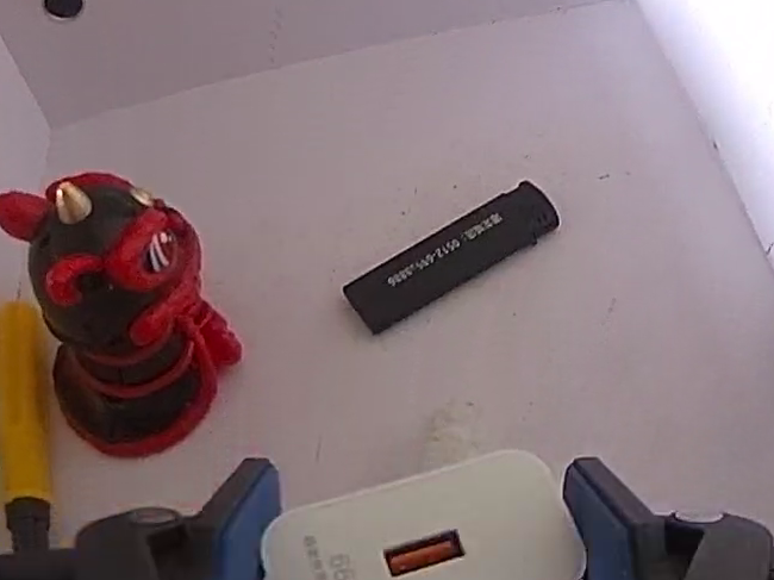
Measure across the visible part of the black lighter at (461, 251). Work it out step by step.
Physical span ≈ 8.0 cm
Endpoints: (356, 312), (549, 201)
Apparent span = √((549 - 356)² + (312 - 201)²) = 223 px
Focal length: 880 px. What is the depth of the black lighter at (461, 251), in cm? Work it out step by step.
Distance = focal length × physical span / apparent span = 880 × 8.0 / 223 = 31.6 cm
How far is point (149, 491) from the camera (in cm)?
28.0
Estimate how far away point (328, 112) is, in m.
0.37
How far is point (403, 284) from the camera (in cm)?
30.6
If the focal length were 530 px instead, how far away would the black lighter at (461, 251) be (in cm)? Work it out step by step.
Distance = focal length × physical span / apparent span = 530 × 8.0 / 223 = 19.0 cm
